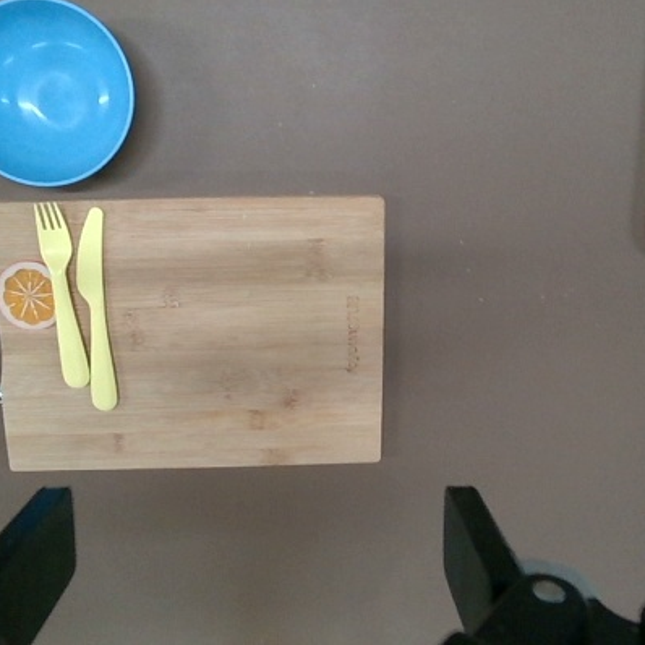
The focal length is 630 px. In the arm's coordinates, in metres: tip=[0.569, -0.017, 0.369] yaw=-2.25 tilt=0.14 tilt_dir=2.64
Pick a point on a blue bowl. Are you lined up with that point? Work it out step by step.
Blue bowl: at (38, 73)
Going straight down, the gripper lands at: (276, 239)
Gap right in the image ≈ -0.184 m
Gap up in the image ≈ 0.136 m
Image right, in the arm's axes = (cos(yaw), sin(yaw)) = (cos(-2.25), sin(-2.25)) = (-0.628, -0.778)
Image up, in the arm's axes = (-sin(yaw), cos(yaw)) = (0.778, -0.628)
Move = gap right * image right + gap up * image up = -0.184 * (-0.628, -0.778) + 0.136 * (0.778, -0.628) = (0.221, 0.058) m
New position = tip + move = (0.569, -0.017) + (0.221, 0.058) = (0.790, 0.041) m
Distance to move = sqrt(0.221^2 + 0.058^2) = 0.228 m
Lined up (within 0.02 m)? 0.228 >= 0.02, so no
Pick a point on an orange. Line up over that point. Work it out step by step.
Orange: at (23, 287)
Going straight down, the gripper lands at: (276, 239)
Gap right in the image ≈ -0.210 m
Gap up in the image ≈ -0.035 m
Image right, in the arm's axes = (cos(yaw), sin(yaw)) = (cos(-2.25), sin(-2.25)) = (-0.628, -0.778)
Image up, in the arm's axes = (-sin(yaw), cos(yaw)) = (0.778, -0.628)
Move = gap right * image right + gap up * image up = -0.210 * (-0.628, -0.778) + (-0.035) * (0.778, -0.628) = (0.105, 0.185) m
New position = tip + move = (0.569, -0.017) + (0.105, 0.185) = (0.674, 0.168) m
Distance to move = sqrt(0.105^2 + 0.185^2) = 0.213 m
Lined up already (within 0.02 m)? 0.213 >= 0.02, so no
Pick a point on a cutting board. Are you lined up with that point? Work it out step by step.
Cutting board: at (247, 300)
Going straight down, the gripper lands at: (276, 239)
Gap right in the image ≈ -0.025 m
Gap up in the image ≈ -0.051 m
Image right, in the arm's axes = (cos(yaw), sin(yaw)) = (cos(-2.25), sin(-2.25)) = (-0.628, -0.778)
Image up, in the arm's axes = (-sin(yaw), cos(yaw)) = (0.778, -0.628)
Move = gap right * image right + gap up * image up = -0.025 * (-0.628, -0.778) + (-0.051) * (0.778, -0.628) = (-0.024, 0.051) m
New position = tip + move = (0.569, -0.017) + (-0.024, 0.051) = (0.545, 0.034) m
Distance to move = sqrt((-0.024)^2 + 0.051^2) = 0.056 m
Lined up (within 0.02 m)? 0.056 >= 0.02, so no
